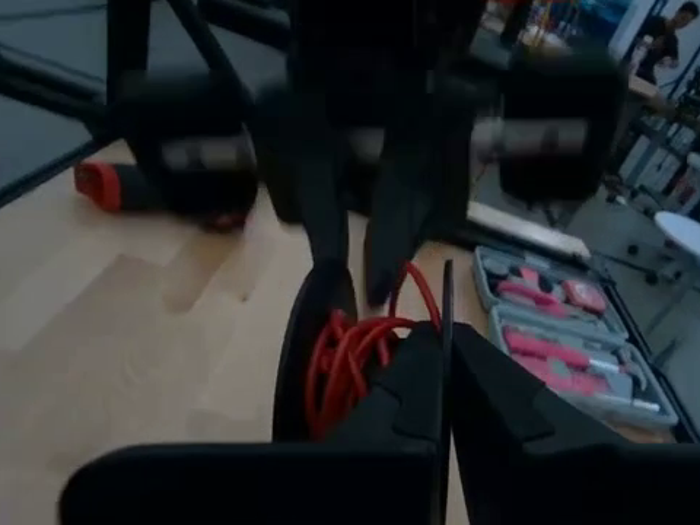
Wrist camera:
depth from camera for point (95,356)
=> 370 mm
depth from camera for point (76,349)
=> 371 mm
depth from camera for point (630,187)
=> 3706 mm
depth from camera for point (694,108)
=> 3371 mm
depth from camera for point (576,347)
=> 521 mm
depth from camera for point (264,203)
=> 614 mm
